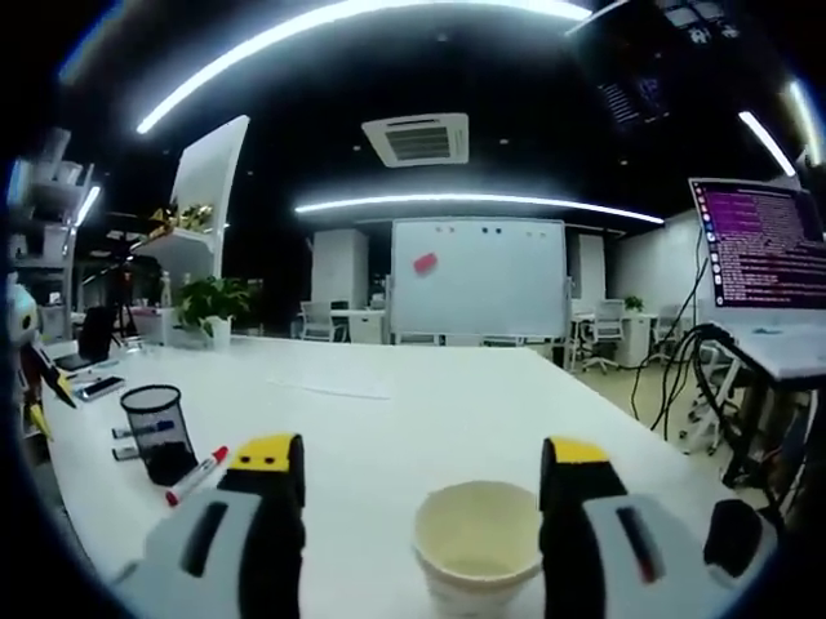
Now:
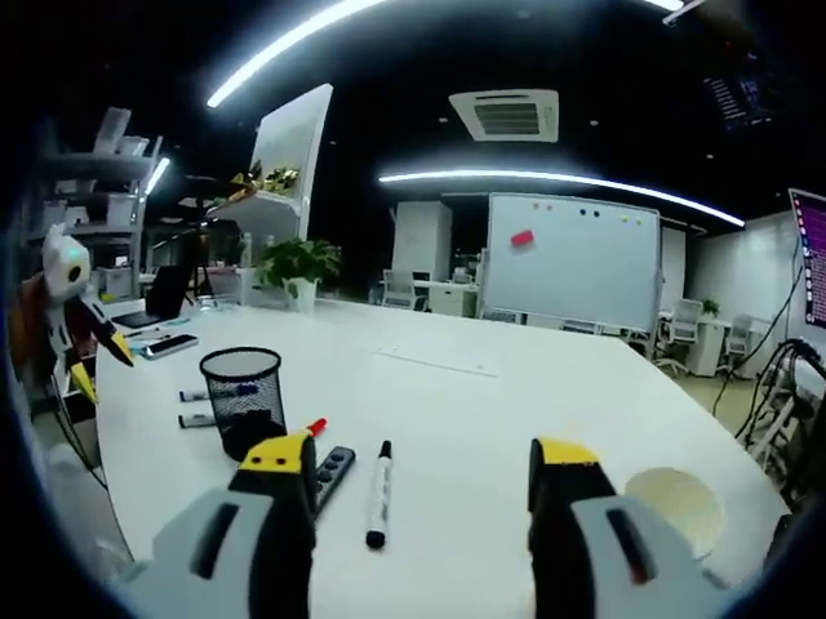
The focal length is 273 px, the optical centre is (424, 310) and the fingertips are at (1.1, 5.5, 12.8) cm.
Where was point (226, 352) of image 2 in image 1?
[142, 390]
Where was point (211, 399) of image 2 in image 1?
[134, 434]
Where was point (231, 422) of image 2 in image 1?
[152, 454]
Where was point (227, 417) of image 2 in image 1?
[149, 449]
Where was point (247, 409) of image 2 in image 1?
[164, 441]
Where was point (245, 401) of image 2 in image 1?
[164, 435]
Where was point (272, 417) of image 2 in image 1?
[186, 448]
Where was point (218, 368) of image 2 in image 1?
[134, 402]
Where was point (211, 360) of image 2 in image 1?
[129, 396]
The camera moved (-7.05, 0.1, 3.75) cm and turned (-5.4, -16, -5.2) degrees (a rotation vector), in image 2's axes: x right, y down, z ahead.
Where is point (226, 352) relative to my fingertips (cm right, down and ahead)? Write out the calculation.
Same point in image 1: (142, 390)
Lens distortion: too large to triangulate
Depth ≈ 23.6 cm
Right of the camera ≈ -21.6 cm
Down from the camera ≈ 4.6 cm
From the fingertips = (right, down, depth) - fingertips = (-21.6, 4.6, 23.6) - (1.1, 5.5, 12.8) = (-22.7, -0.9, 10.8) cm
Would the fingertips close on that exact spot? no
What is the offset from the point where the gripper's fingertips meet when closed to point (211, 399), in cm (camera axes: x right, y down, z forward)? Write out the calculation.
Same point in image 1: (134, 434)
Lens distortion: too large to triangulate
Depth ≈ 18.6 cm
Right of the camera ≈ -20.0 cm
Down from the camera ≈ 8.3 cm
From the fingertips = (right, down, depth) - fingertips = (-20.0, 8.3, 18.6) - (1.1, 5.5, 12.8) = (-21.1, 2.8, 5.8) cm
Would the fingertips close on that exact spot? no
